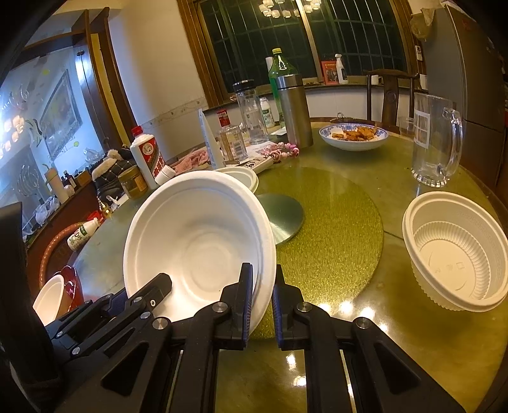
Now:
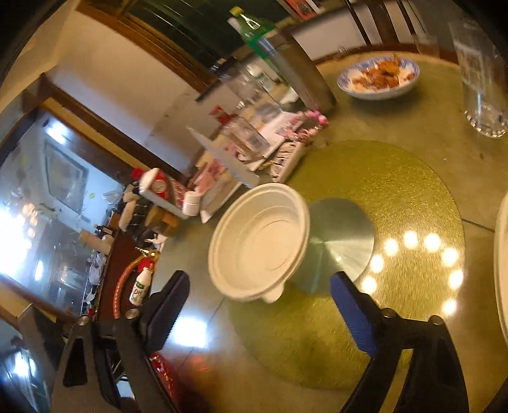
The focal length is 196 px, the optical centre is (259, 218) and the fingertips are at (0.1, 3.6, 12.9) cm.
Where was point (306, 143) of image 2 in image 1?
[276, 160]
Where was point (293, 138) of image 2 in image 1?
[267, 154]
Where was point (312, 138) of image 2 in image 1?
[282, 159]
